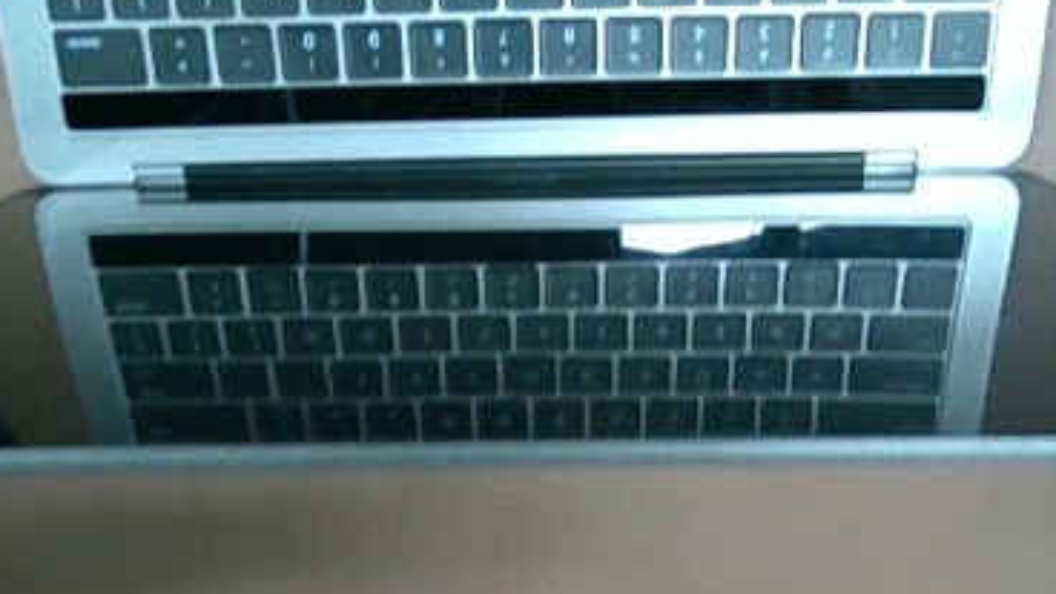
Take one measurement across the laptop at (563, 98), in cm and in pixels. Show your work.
Actual size: about 30.3 cm
Edge pixels: (12, 98), (1034, 98)
Size in the image = 1034 - 12 = 1022 px
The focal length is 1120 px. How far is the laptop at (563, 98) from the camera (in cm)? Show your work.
Depth = focal length * actual size / size in the image = 1120 * 30.3 / 1022 = 33.2 cm
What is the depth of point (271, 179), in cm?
33.7
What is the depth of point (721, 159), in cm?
33.4
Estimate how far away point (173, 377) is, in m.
0.208
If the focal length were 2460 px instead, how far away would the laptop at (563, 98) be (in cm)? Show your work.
Depth = focal length * actual size / size in the image = 2460 * 30.3 / 1022 = 72.9 cm
